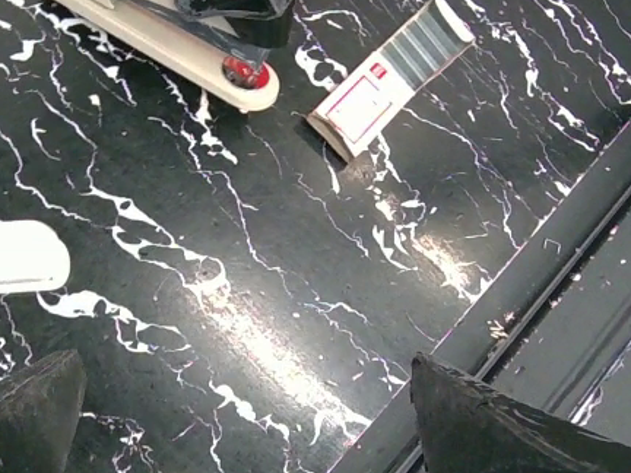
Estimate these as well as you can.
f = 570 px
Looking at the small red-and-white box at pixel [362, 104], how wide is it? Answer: About 3.8 centimetres
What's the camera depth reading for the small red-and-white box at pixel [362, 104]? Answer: About 36.3 centimetres
